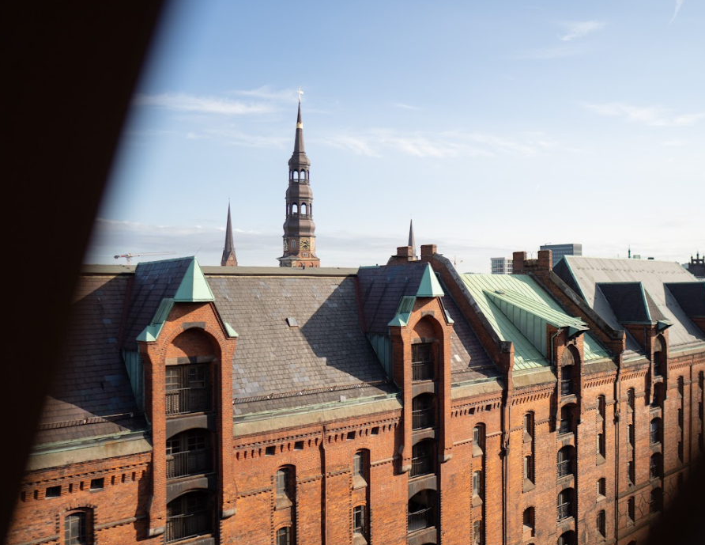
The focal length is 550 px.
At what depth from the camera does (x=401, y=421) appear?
78.9 feet

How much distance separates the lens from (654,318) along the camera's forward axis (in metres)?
38.5

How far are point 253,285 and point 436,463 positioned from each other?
1187 centimetres

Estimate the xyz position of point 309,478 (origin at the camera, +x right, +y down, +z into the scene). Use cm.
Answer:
(-167, 805, 2160)

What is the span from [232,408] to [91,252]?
26.3 ft

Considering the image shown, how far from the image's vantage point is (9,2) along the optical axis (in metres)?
9.83

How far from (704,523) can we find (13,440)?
16.4m

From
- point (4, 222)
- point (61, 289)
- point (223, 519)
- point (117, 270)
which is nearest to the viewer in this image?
point (4, 222)

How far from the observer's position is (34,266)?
1489 centimetres

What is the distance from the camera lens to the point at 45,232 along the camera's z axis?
45.2ft

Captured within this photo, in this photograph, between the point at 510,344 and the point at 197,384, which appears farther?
the point at 510,344

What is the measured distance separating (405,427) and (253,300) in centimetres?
876

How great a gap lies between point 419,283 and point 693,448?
3167 centimetres

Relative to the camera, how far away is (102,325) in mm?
21238

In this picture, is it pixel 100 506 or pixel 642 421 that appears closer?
pixel 100 506

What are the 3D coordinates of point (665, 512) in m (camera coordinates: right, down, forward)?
(4.15, 3.17, 7.15)

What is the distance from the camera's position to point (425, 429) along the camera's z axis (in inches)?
987

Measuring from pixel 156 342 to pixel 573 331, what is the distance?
896 inches

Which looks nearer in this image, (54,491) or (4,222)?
(4,222)

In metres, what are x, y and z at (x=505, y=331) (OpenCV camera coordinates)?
(8.82, 3.37, 31.40)

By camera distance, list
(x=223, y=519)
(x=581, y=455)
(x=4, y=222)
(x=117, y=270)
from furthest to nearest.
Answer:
1. (x=581, y=455)
2. (x=117, y=270)
3. (x=223, y=519)
4. (x=4, y=222)

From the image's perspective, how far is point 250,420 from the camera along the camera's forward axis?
20343 millimetres

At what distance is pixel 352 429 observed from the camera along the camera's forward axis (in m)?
22.7
